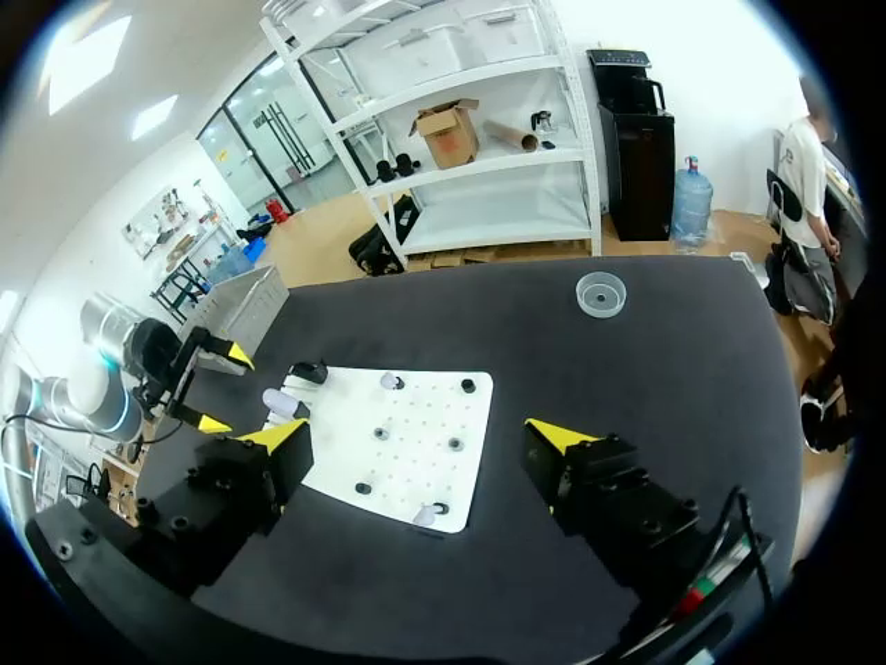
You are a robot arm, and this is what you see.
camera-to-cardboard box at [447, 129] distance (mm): 1019
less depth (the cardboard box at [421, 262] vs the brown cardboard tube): brown cardboard tube
